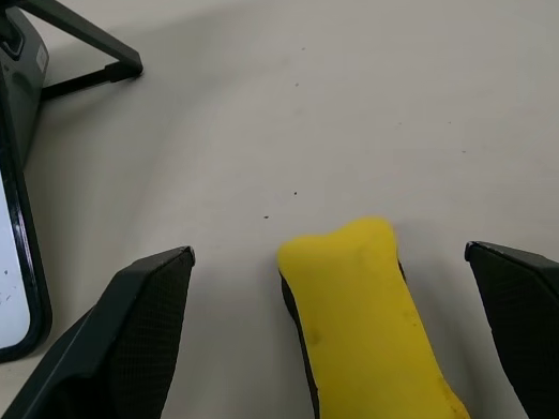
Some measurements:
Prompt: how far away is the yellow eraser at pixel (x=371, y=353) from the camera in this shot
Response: I'd estimate 0.099 metres.

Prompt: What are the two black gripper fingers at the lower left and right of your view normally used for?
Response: They are used for grasping and holding objects.

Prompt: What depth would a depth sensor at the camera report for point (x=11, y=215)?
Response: Estimated at 0.130 metres.

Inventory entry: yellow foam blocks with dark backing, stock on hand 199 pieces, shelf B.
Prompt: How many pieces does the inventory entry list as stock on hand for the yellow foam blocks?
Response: The entry lists 199 pieces on hand.

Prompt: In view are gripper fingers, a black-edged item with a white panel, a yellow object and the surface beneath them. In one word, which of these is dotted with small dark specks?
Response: Surface

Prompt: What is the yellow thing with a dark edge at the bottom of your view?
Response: A soft-looking block, possibly an eraser

